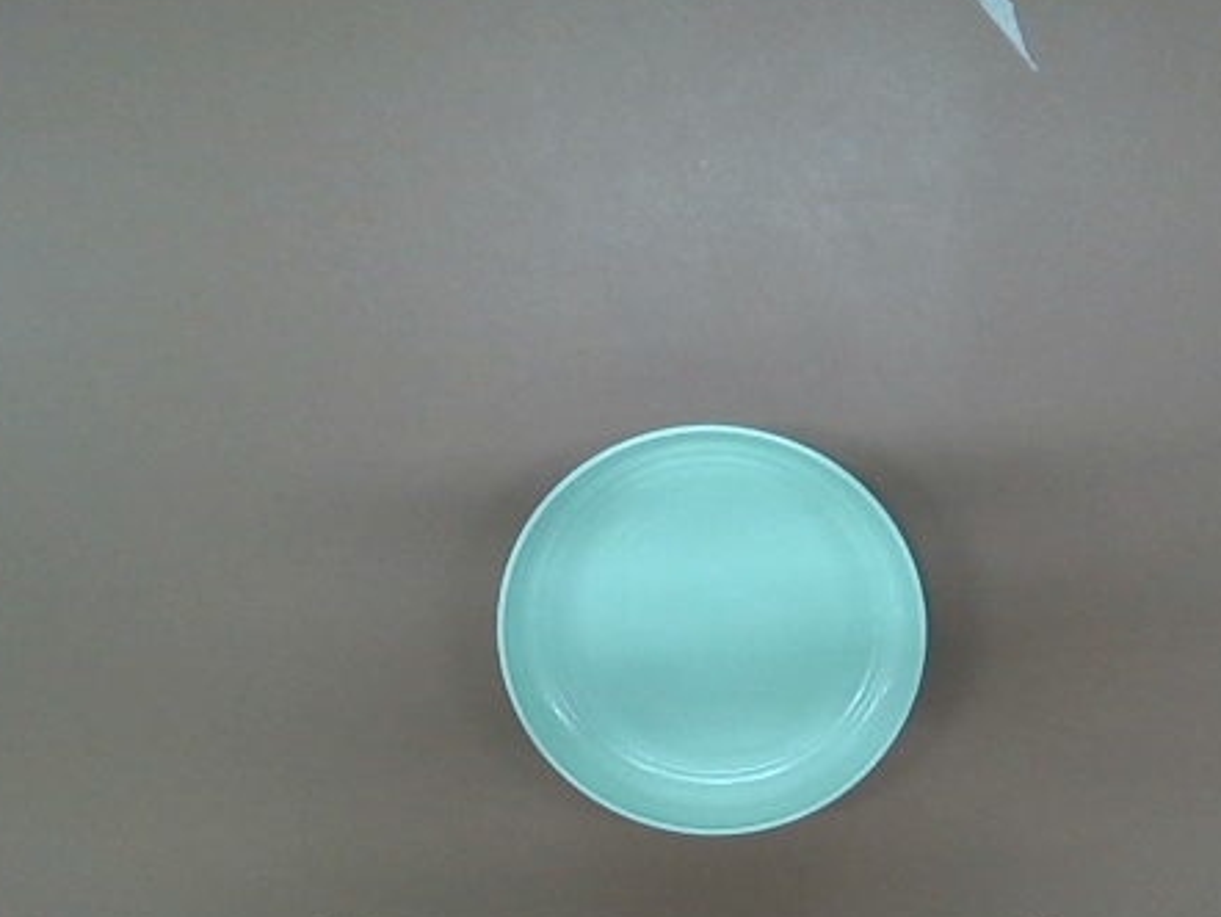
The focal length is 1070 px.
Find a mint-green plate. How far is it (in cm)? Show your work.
Location: (714, 606)
Opposite edges: (498, 629), (926, 629)
Size in pixels = 926 - 498 = 428 px
Actual size ≈ 19.9 cm
Depth = focal length × actual size / size in pixels = 1070 × 19.9 / 428 = 49.8 cm
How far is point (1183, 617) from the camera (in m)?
0.52
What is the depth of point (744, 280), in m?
0.48
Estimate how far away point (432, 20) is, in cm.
45.9
